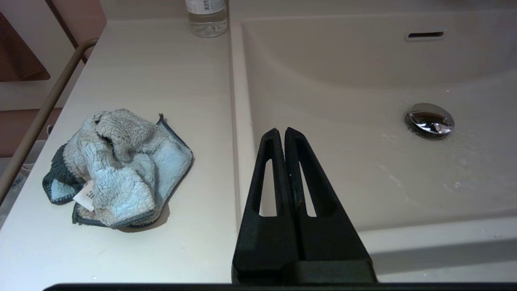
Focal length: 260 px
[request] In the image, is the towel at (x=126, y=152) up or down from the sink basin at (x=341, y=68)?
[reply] down
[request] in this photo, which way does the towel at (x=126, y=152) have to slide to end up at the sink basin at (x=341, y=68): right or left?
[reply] right
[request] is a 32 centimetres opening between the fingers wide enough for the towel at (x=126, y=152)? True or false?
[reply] true
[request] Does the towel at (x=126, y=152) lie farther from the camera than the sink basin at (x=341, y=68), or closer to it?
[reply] closer
